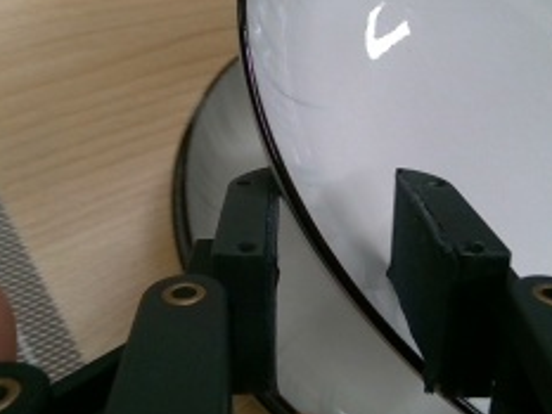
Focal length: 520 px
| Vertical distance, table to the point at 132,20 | 0 mm. |
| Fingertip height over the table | 82 mm. |
